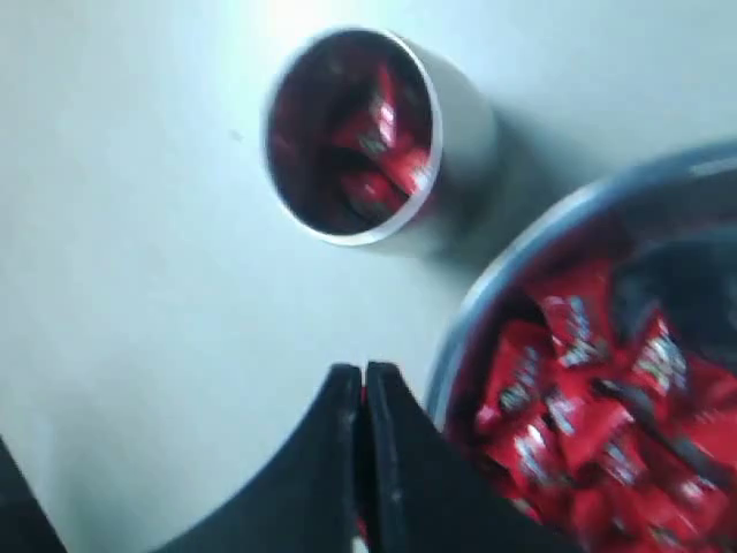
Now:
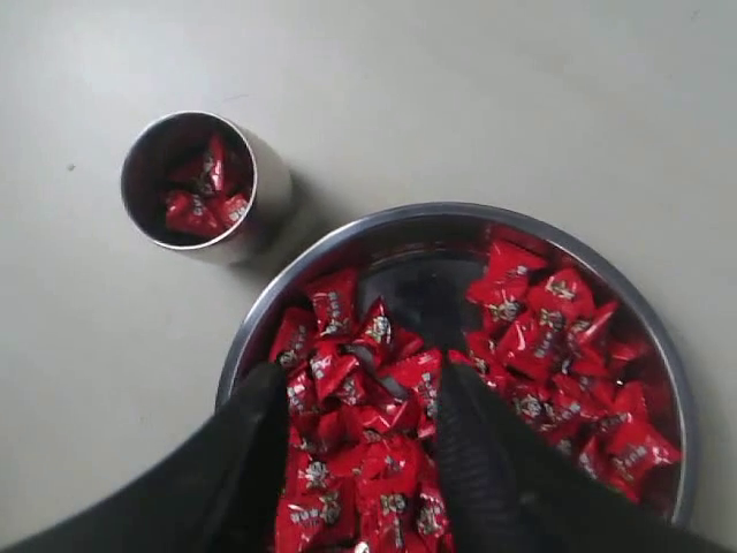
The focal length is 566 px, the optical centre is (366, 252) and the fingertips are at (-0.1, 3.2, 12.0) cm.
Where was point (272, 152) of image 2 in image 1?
[461, 78]
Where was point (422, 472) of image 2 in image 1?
out of view
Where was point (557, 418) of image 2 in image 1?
out of view
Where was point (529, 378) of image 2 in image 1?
out of view
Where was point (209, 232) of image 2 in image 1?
[384, 211]
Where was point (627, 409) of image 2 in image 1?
out of view
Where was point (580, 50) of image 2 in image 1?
out of view
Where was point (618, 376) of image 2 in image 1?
out of view
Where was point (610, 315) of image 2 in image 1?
out of view
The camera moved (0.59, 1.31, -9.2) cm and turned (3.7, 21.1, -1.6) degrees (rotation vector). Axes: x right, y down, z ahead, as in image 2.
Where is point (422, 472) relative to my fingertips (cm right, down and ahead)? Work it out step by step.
Same point in image 1: out of view, so can't triangulate
Estimated depth ≈ 29.0 cm
Right of the camera = (x − centre x) × depth ÷ focal length = (422 − 366) × 29.0 ÷ 566 = 2.9 cm
Down from the camera = (y − centre y) × depth ÷ focal length = (472 − 252) × 29.0 ÷ 566 = 11.3 cm
From the fingertips = (right, down, depth) − fingertips = (2.9, 11.3, 29.0) − (-0.1, 3.2, 12.0) = (3.0, 8.1, 17.0) cm
Between the fingers? no
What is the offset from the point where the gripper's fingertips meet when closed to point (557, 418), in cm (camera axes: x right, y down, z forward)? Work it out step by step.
Same point in image 1: out of view, so can't triangulate
Estimated depth ≈ 27.9 cm
Right of the camera = (x − centre x) × depth ÷ focal length = (557 − 366) × 27.9 ÷ 566 = 9.4 cm
Down from the camera = (y − centre y) × depth ÷ focal length = (418 − 252) × 27.9 ÷ 566 = 8.2 cm
From the fingertips = (right, down, depth) − fingertips = (9.4, 8.2, 27.9) − (-0.1, 3.2, 12.0) = (9.5, 5.0, 15.9) cm
Between the fingers? no
